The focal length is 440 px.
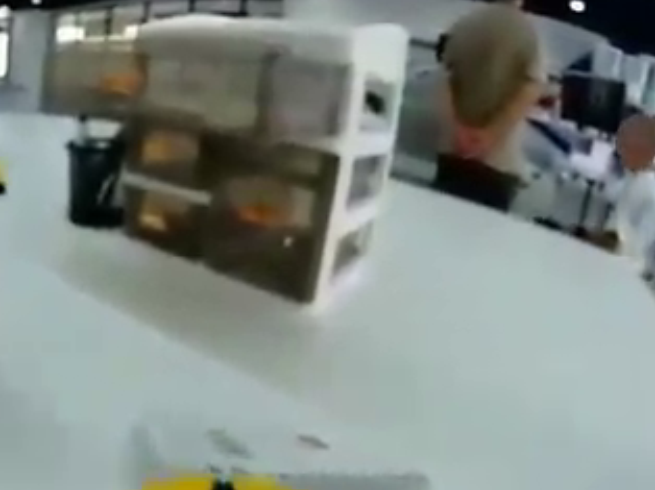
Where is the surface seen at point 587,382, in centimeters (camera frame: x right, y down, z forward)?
(24.6, 11.7, 34.4)

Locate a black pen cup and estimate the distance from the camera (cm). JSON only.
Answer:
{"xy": [101, 180], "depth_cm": 45.1}

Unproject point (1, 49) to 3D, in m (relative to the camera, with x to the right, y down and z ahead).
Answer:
(-4.020, -2.689, 4.160)

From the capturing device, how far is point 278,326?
33.9 cm

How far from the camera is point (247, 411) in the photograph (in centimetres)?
24.1

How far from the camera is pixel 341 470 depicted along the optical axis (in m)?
0.208

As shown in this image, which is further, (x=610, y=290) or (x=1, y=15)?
(x=1, y=15)

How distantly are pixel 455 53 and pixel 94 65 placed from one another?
154.6 cm

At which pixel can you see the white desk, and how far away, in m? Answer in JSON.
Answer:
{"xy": [555, 380], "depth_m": 0.339}

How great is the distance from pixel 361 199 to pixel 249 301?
13.8 cm

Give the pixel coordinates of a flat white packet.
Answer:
(295,470)

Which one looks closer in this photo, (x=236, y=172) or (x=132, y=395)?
(x=132, y=395)

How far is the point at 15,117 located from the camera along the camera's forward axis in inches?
53.28

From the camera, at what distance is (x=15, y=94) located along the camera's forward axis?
14.203 feet

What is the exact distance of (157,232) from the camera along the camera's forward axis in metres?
0.408

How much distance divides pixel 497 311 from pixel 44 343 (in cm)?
42.6

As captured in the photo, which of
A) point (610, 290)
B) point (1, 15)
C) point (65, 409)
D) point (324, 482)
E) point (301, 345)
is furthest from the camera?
point (1, 15)

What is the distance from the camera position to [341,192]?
0.348m

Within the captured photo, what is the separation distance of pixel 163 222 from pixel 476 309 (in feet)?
1.075

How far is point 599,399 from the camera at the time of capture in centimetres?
32.2
